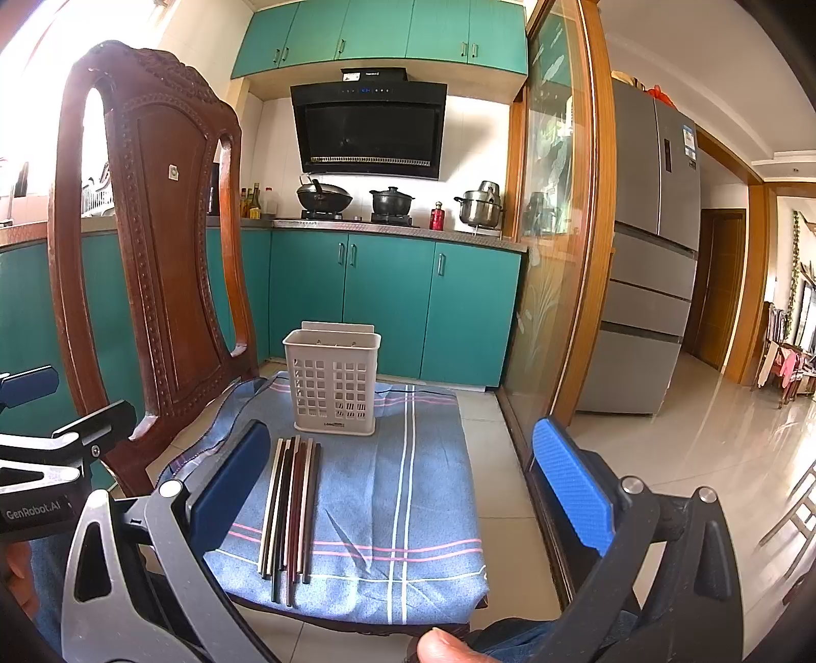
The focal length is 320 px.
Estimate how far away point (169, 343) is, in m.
0.338
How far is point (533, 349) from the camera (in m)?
1.225
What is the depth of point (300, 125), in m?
1.525
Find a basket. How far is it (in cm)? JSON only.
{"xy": [330, 360], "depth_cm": 45.2}
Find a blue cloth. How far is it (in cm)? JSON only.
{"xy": [395, 491], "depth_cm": 37.0}
